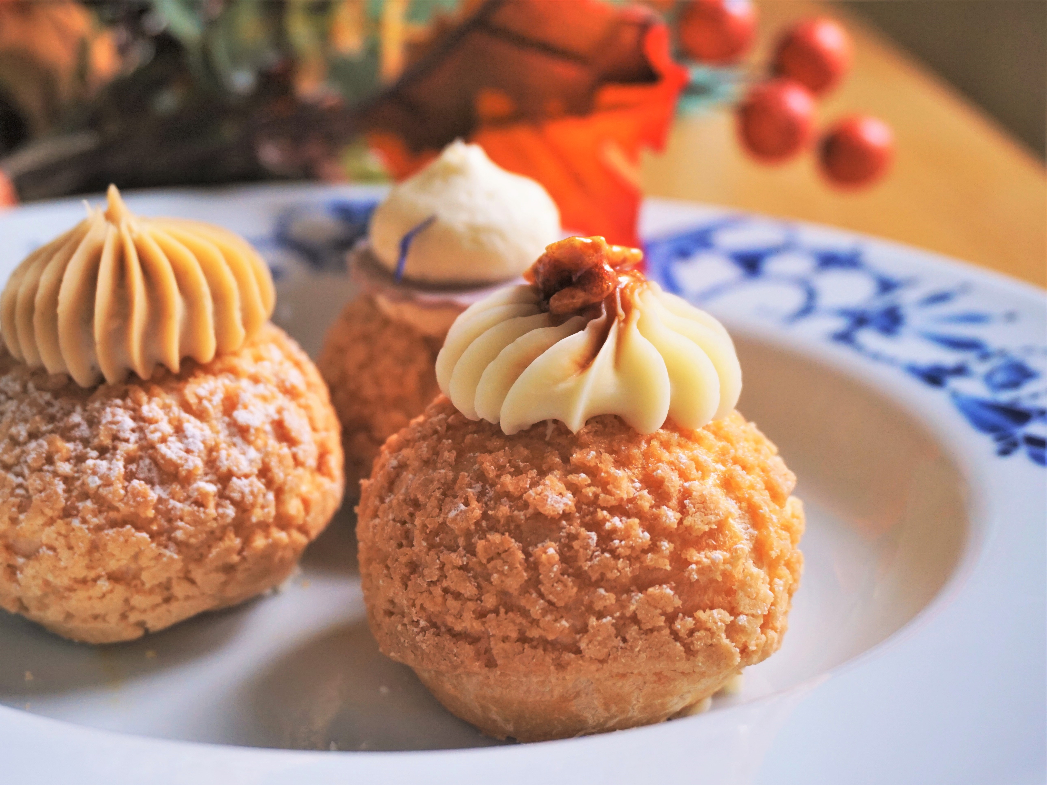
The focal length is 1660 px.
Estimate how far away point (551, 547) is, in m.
0.199
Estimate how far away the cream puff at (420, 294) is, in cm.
27.2
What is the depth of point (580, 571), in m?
0.199
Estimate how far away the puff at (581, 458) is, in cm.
21.4
